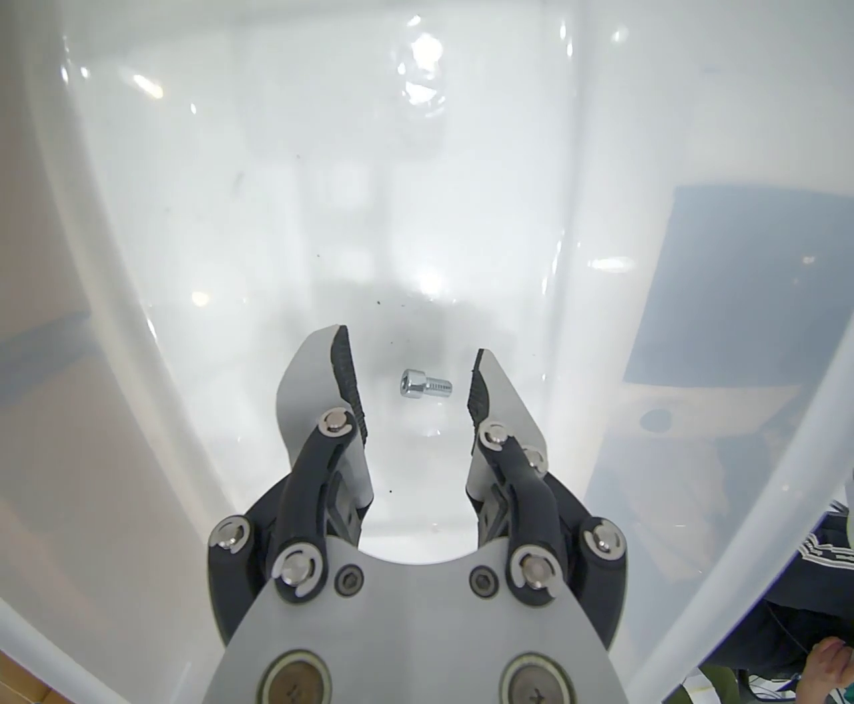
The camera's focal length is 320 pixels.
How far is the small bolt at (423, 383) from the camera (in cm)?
15.1
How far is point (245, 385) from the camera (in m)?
0.148
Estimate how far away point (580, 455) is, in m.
0.169
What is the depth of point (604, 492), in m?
0.183
